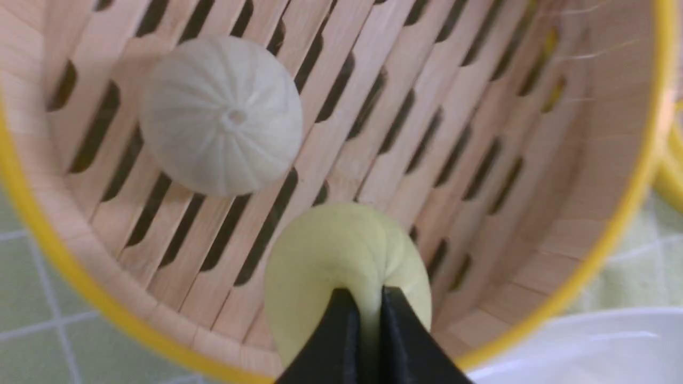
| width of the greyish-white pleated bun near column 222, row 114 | 5.1 cm |
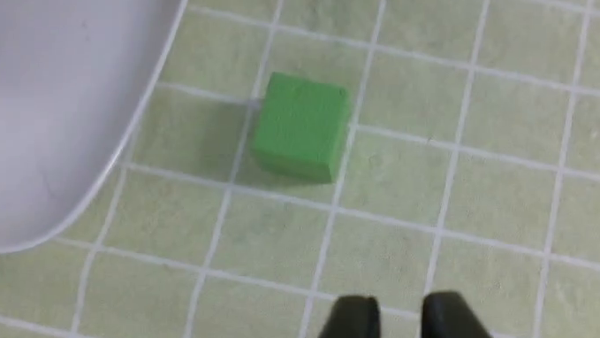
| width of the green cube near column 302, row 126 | 3.9 cm |
